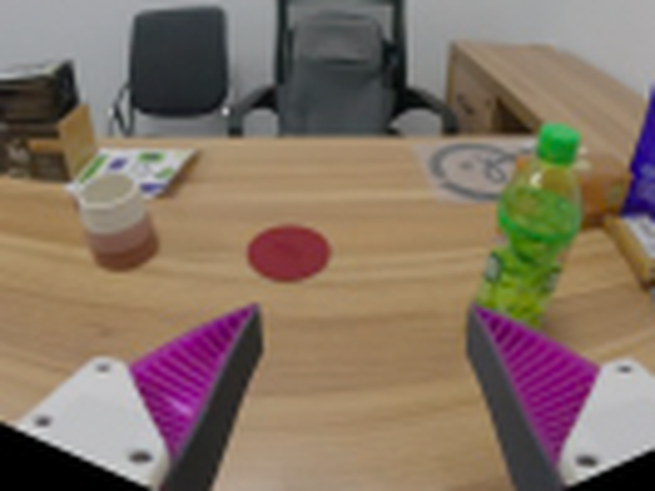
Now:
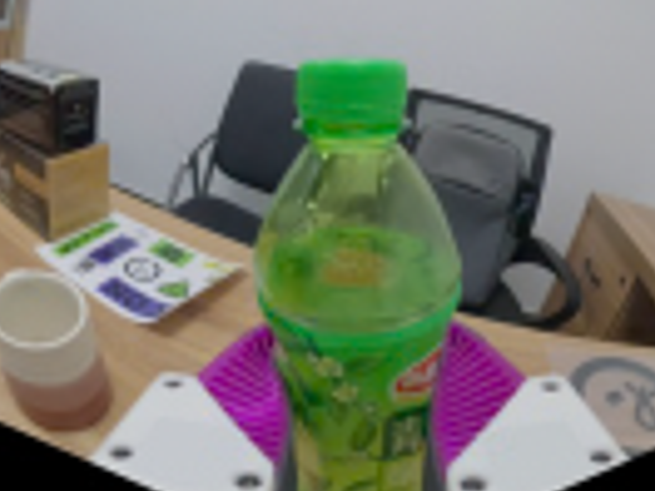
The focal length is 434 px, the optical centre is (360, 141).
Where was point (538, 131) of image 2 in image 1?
[391, 2]
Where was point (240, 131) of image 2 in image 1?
[148, 73]
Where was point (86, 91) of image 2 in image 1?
[69, 69]
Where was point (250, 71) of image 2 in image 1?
[143, 21]
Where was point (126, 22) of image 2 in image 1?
[20, 17]
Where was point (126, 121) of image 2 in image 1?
hidden
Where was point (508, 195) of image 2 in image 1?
[377, 59]
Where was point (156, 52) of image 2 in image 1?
[54, 33]
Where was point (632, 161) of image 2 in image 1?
[487, 9]
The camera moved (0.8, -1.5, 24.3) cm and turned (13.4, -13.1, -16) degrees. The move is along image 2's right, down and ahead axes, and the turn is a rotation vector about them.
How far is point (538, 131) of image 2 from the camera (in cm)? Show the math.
Match in image 1: (391, 2)
Lens distortion: too large to triangulate
Depth by eye ≈ 109.2 cm
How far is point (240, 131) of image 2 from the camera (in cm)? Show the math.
Match in image 1: (148, 73)
Lens distortion: too large to triangulate
Depth by eye ≈ 132.6 cm
